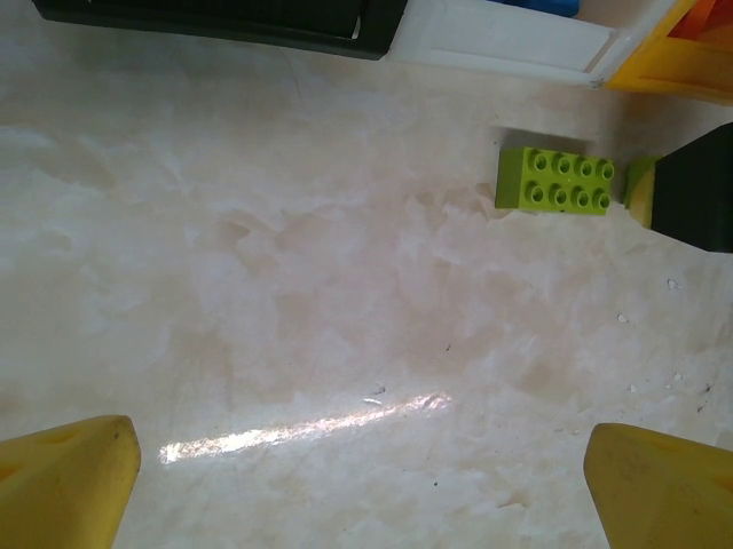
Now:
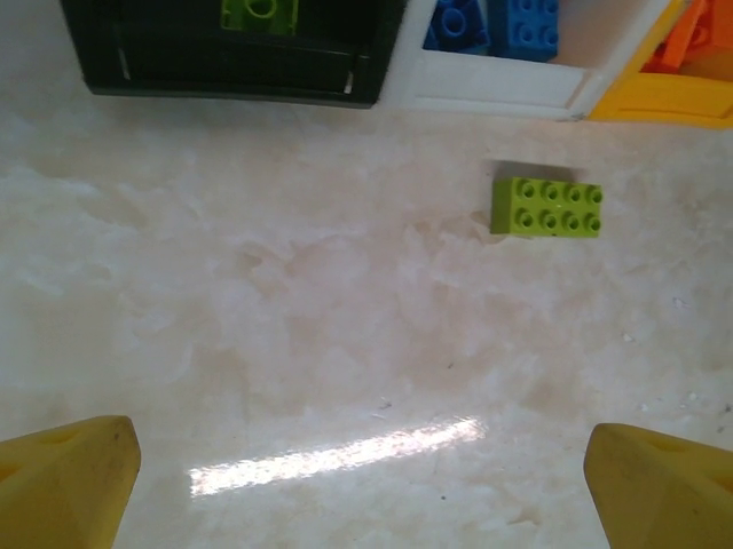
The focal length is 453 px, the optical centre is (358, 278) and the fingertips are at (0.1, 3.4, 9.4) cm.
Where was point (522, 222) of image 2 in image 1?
[532, 196]
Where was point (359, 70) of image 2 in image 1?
[370, 11]
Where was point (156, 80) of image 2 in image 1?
[125, 6]
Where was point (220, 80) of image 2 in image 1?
[206, 12]
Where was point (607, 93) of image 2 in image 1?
[631, 57]
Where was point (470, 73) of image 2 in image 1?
[491, 25]
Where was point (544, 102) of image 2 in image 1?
[564, 64]
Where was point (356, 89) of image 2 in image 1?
[364, 35]
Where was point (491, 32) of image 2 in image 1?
out of view
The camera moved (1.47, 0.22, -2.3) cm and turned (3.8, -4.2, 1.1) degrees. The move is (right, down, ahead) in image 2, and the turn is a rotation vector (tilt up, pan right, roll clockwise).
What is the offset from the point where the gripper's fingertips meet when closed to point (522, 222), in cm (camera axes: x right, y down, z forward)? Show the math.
In image 1: (532, 196)
Lens distortion: small
Without the rotation = (532, 196) rotated by (-3.8, 4.2, -1.1) degrees = (568, 221)
Parallax in x = 568 - 522 = 46 px
Pixels from centre = 568 - 358 = 210 px
Depth = (focal length * move right - pixels from centre * move ahead) / parallax = (453 * 1.47 - 210 * (-2.3)) / 46 = (665.91 - (-483)) / 46 = 1148.91 / 46 = 25.0 cm
Right of the camera = (x - centre x) * depth / focal length = (522 - 358) * 25.0 / 453 = 9.1 cm
Down from the camera = (y - centre y) * depth / focal length = (222 - 278) * 25.0 / 453 = -3.1 cm
Offset = (right, down, depth) - fingertips = (9.1, -3.1, 25.0) - (0.1, 3.4, 9.4) = (9.0, -6.5, 15.6) cm
Is that point where the fingertips would close? no
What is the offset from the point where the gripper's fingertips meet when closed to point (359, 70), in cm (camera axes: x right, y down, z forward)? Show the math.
In image 1: (370, 11)
Lens distortion: small
Without the rotation = (370, 11) rotated by (-3.8, 4.2, -1.1) degrees = (398, 49)
Parallax in x = 398 - 359 = 39 px
Pixels from centre = 398 - 358 = 40 px
Depth = (focal length * move right - pixels from centre * move ahead) / parallax = (453 * 1.47 - 40 * (-2.3)) / 39 = (665.91 - (-92)) / 39 = 757.91 / 39 = 19.4 cm
Right of the camera = (x - centre x) * depth / focal length = (359 - 358) * 19.4 / 453 = 0.0 cm
Down from the camera = (y - centre y) * depth / focal length = (70 - 278) * 19.4 / 453 = -8.9 cm
Offset = (right, down, depth) - fingertips = (0.0, -8.9, 19.4) - (0.1, 3.4, 9.4) = (-0.1, -12.3, 10.0) cm
Is that point where the fingertips would close? no
